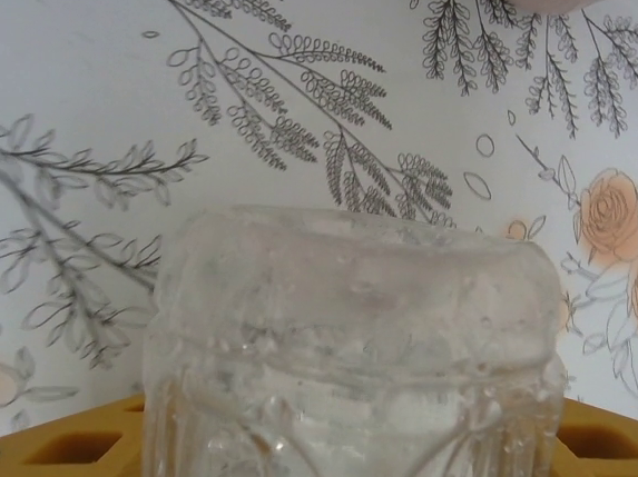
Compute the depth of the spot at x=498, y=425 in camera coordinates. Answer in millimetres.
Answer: about 63 millimetres
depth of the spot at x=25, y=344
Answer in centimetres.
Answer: about 9.0 centimetres
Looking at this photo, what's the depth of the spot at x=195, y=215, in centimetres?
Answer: about 9.8 centimetres
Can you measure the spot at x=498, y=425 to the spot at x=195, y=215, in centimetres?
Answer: about 7.2 centimetres
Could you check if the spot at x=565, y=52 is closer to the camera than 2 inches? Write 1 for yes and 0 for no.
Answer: 0
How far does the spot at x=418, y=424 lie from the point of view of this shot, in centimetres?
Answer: about 5.8 centimetres
